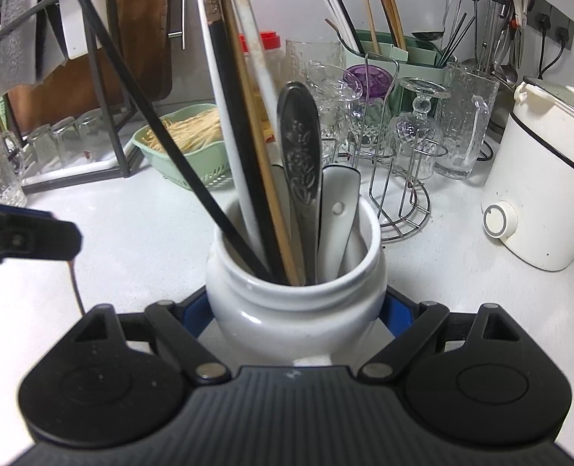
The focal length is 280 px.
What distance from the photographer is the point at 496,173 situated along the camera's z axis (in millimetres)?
260

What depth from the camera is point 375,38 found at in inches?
12.90

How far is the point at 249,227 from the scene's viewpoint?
10.4cm

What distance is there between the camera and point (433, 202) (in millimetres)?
313

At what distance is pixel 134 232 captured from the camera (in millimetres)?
282

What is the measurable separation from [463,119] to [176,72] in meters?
0.452

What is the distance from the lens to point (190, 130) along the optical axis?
309 mm

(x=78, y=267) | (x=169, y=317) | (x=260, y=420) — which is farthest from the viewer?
(x=78, y=267)

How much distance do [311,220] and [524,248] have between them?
28.3 cm

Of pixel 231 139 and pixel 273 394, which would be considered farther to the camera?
pixel 231 139

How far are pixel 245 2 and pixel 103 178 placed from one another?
1.246 feet

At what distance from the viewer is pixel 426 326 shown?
0.073 meters

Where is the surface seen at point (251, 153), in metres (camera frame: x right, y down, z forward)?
(-0.013, -0.028, 0.097)

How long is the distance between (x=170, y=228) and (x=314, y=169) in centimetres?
23.6

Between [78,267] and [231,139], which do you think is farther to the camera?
[78,267]

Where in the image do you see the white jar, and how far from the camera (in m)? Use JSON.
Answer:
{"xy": [295, 291], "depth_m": 0.081}

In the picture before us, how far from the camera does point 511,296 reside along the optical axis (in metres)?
0.211

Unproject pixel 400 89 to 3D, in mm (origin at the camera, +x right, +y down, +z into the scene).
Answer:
(124, -156, 263)
